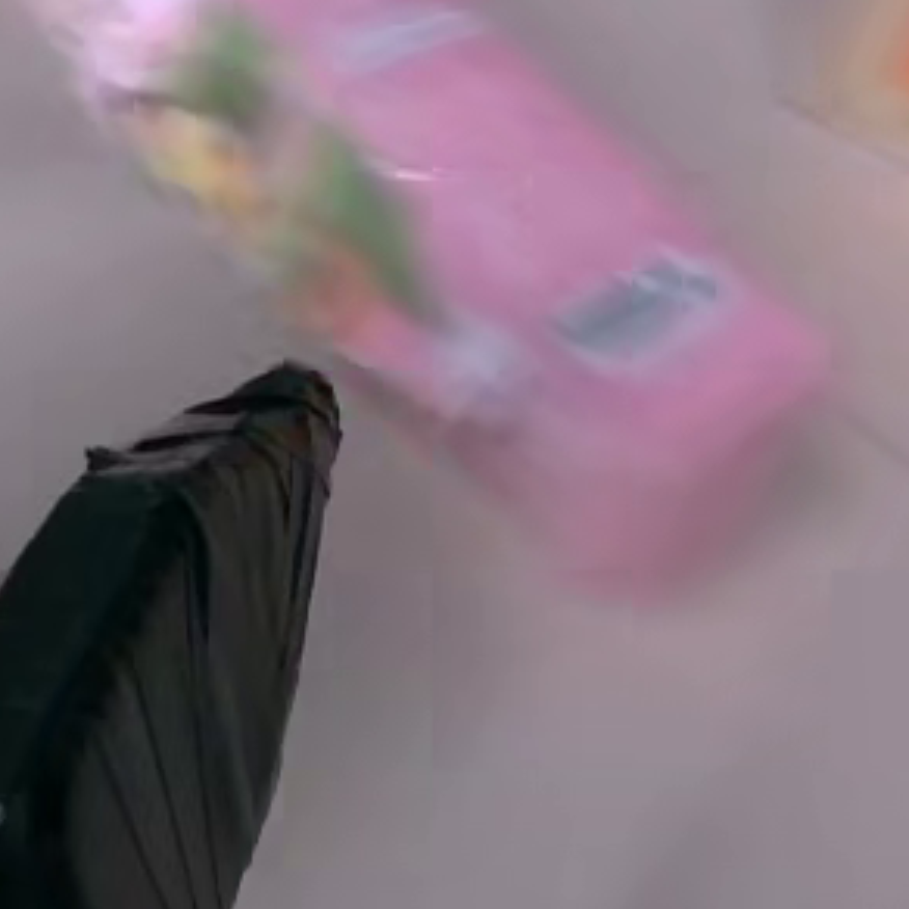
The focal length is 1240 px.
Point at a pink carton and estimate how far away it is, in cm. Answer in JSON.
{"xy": [440, 219], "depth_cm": 22.5}
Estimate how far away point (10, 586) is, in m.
0.064
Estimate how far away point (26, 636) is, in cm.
6.1
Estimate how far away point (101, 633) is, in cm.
6.2
